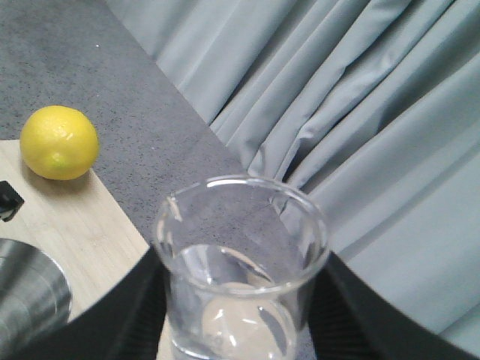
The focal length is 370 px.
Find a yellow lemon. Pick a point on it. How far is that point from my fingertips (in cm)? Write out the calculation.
Where the fingertips would meet: at (244, 271), depth ≈ 11.7 cm
Yellow lemon: at (58, 139), depth ≈ 31.2 cm
Forward = object depth - fingertip depth = 31.2 - 11.7 = 19.5 cm
Right of the fingertips ≈ -15.6 cm
Down from the fingertips ≈ -5.9 cm
Total distance = sqrt(forward^2 + right^2 + down^2) = sqrt(19.5^2 + (-15.6)^2 + (-5.9)^2) = 25.7 cm
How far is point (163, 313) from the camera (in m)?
0.101
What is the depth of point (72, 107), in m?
0.487
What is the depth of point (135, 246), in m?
0.365
